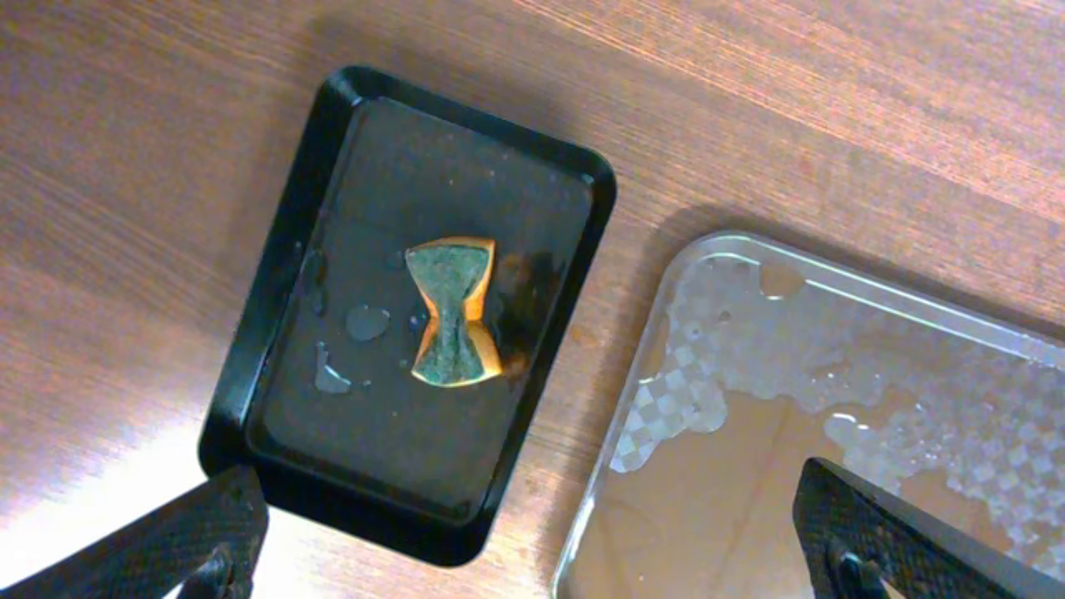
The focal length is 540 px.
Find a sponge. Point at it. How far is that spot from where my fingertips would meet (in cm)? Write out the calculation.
Where the fingertips would meet: pixel (528, 492), depth: about 9.5 cm
Sponge: pixel (450, 263), depth: about 33.0 cm
Ahead = object depth - fingertip depth = 33.0 - 9.5 = 23.5 cm
Right of the fingertips: about -5.0 cm
Down from the fingertips: about -5.7 cm
Total distance = sqrt(ahead^2 + right^2 + down^2) = sqrt(23.5^2 + (-5.0)^2 + (-5.7)^2) = 24.7 cm
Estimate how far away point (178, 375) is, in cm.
36.8
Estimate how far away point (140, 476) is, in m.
0.371
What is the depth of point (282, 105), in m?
0.358
